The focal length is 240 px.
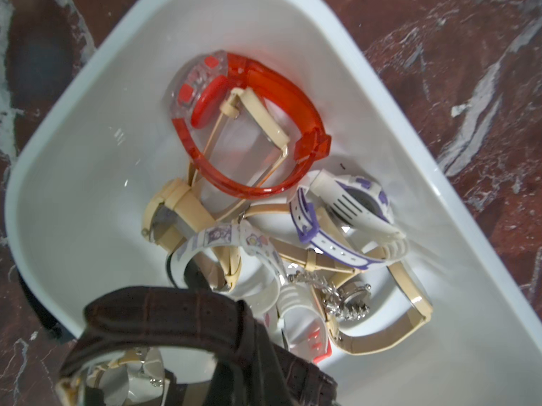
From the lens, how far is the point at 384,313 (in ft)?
0.587

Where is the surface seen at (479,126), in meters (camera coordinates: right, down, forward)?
(0.120, -0.042, 0.152)

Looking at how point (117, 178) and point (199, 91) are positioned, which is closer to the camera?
point (199, 91)

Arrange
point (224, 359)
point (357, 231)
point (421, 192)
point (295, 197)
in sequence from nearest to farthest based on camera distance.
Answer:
point (224, 359)
point (421, 192)
point (295, 197)
point (357, 231)

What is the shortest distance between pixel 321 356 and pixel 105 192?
0.554 ft

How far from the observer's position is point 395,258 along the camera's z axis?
12.7 cm

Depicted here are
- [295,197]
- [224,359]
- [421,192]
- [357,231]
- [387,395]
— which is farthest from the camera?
[387,395]

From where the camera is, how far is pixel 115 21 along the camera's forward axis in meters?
0.130

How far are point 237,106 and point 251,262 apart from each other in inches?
3.75

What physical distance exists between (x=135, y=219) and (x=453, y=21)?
0.213 m

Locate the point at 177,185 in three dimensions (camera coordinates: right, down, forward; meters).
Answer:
(-0.052, -0.009, 0.127)

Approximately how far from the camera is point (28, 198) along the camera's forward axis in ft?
0.302

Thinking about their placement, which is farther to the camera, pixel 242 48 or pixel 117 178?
pixel 117 178

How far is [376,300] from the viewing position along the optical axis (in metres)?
0.176

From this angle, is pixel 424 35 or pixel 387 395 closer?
pixel 424 35

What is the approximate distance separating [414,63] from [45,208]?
0.204m

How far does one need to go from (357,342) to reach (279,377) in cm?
12.7

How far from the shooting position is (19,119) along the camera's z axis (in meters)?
0.141

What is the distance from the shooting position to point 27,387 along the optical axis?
0.198 meters

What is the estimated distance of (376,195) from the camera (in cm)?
12.9

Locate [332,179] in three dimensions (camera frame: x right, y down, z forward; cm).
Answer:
(3.3, -1.2, 13.4)

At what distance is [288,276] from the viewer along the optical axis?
5.61 inches

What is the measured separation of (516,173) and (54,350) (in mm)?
362
